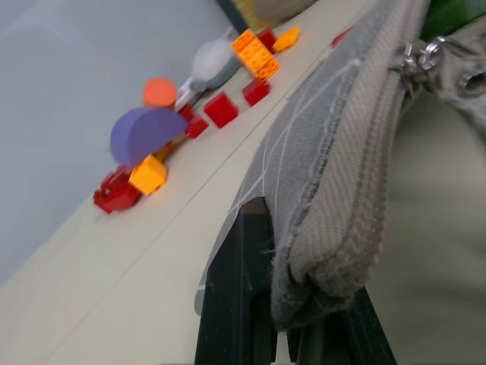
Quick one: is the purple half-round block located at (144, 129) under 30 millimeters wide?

No.

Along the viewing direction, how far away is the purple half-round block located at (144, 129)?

37.1 centimeters from the camera.

